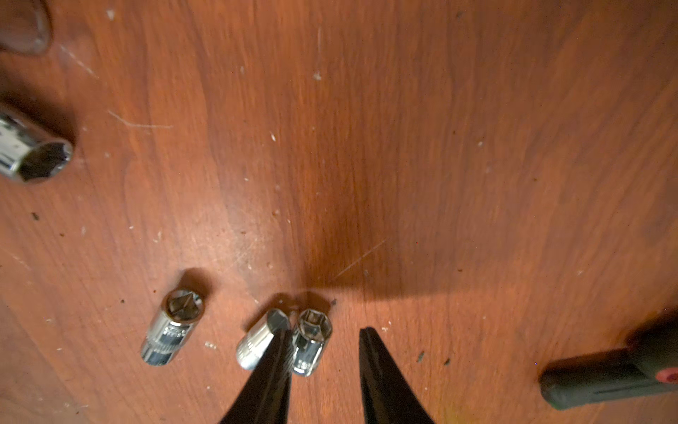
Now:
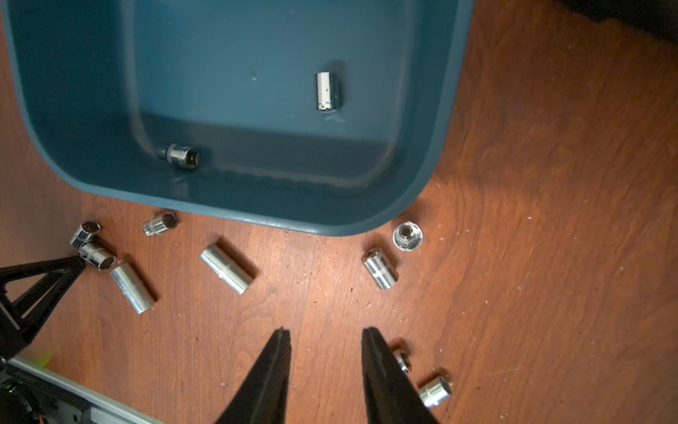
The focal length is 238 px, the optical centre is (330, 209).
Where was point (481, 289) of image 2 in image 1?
[249, 113]
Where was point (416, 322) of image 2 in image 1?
[181, 232]
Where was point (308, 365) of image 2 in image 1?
[78, 370]
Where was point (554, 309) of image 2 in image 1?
[396, 102]
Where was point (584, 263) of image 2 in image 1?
out of view
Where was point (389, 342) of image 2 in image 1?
[163, 286]
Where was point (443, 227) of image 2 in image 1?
out of view
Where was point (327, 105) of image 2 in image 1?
out of view
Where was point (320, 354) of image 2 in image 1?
[80, 347]
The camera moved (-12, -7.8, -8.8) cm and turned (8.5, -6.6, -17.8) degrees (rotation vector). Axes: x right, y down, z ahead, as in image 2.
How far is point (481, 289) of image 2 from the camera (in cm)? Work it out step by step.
Match in image 1: (249, 113)
Lens distortion: small
Corrected for the turn = (249, 113) rotated by (-8.5, 6.6, 17.8) degrees = (307, 139)
Disparity in x = 307 − 481 = -174 px
Pixels from centre = 307 − 330 = -23 px
Depth = (focal length × move right − pixels from centre × move ahead) ÷ disparity = (238 × (-12) − (-23) × (-8.8)) ÷ (-174) = (-2856 − 202.4) ÷ (-174) = -3058.4 ÷ (-174) = 17.6 cm
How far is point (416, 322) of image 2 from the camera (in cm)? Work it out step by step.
Match in image 1: (181, 232)
Lens distortion: small, but non-square pixels can throw off triangulation
Estimated depth ≈ 19.0 cm
